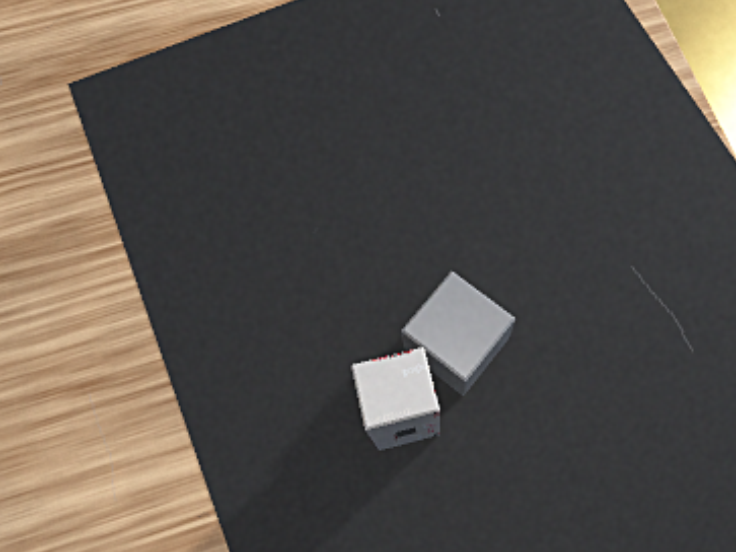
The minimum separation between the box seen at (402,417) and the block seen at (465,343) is 0.005 m.
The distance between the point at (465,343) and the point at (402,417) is 0.048 m.
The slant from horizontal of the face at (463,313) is 0 deg.
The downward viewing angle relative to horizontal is 69 deg.
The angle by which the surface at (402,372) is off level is 0 deg.
